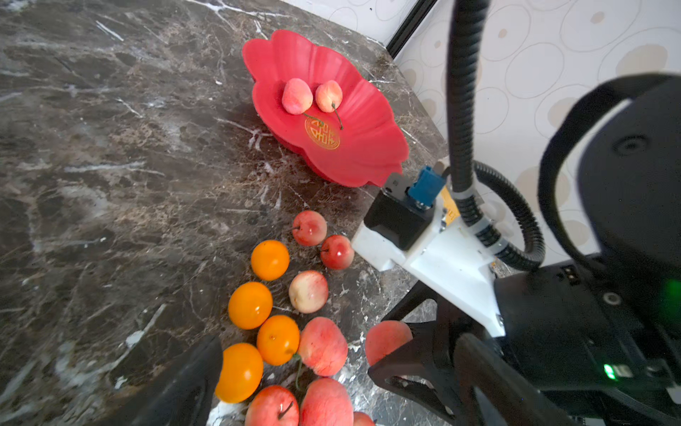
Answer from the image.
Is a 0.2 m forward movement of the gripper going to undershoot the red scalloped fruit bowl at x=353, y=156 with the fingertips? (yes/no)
Yes.
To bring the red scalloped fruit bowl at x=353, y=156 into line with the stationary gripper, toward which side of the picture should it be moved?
left
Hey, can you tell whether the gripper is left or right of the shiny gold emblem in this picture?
right
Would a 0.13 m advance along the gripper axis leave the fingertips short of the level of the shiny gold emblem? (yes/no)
Yes.
